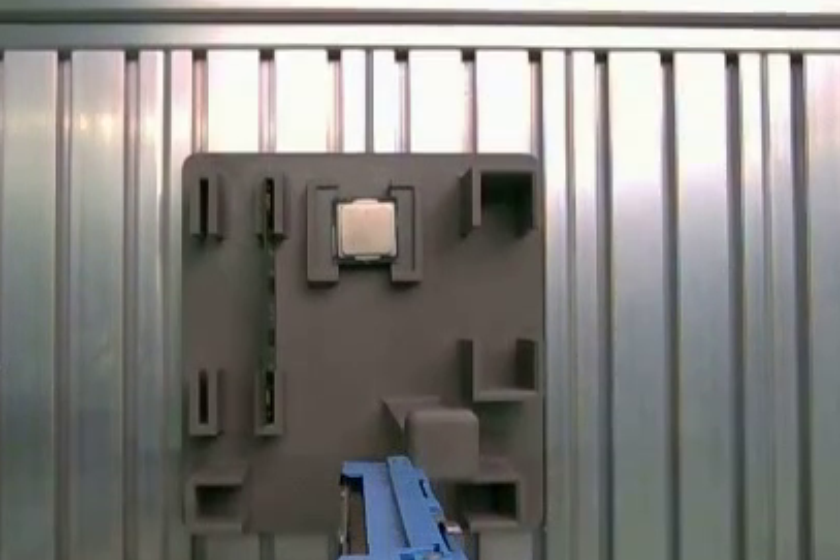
With the gripper opened to 6 centimeters, will the small square chip fit between the fingers?
a. No
b. Yes
b

Give me the depth of the small square chip.
a. 10.0 centimeters
b. 45.7 centimeters
c. 21.4 centimeters
d. 97.6 centimeters
b

